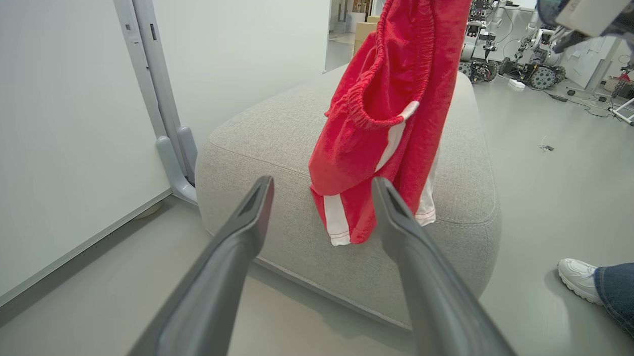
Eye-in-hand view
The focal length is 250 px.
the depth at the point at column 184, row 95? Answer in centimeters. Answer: 70.5 cm
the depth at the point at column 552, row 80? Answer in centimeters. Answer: 191.9 cm
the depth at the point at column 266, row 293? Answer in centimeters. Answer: 56.7 cm
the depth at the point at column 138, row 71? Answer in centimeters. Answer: 57.6 cm
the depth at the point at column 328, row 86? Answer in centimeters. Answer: 67.2 cm
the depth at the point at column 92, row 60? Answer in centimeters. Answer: 48.8 cm
